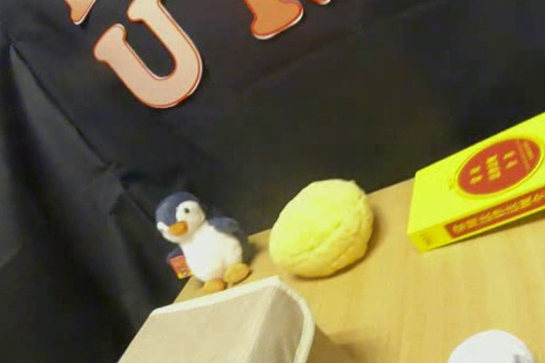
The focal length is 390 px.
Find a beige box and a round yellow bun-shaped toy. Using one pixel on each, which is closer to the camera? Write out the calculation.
Beige box: at (236, 337), depth ≈ 28.2 cm
Round yellow bun-shaped toy: at (324, 223), depth ≈ 52.9 cm
Comparison: 28.2 < 52.9
Answer: beige box
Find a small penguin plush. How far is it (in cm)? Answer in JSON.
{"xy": [210, 237], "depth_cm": 72.7}
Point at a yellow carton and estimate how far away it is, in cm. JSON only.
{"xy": [523, 170], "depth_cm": 42.2}
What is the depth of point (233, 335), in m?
0.29
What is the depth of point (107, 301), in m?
1.10
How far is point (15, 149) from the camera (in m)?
0.90
